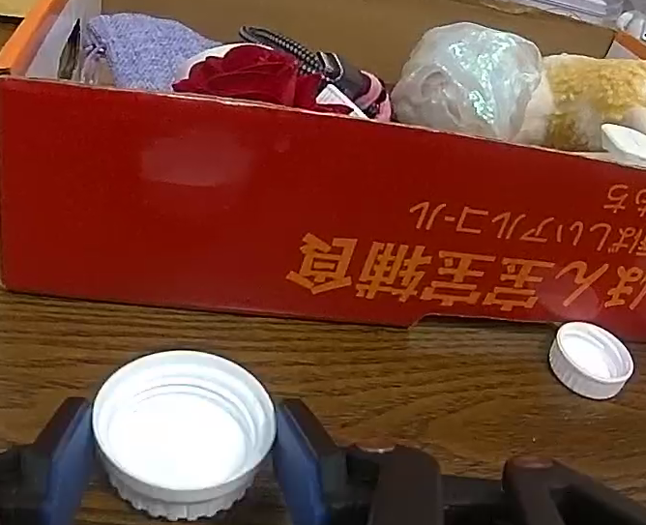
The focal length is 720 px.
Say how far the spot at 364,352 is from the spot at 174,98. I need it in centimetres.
9.8
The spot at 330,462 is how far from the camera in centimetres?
11.4
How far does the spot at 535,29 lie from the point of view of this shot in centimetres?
41.8
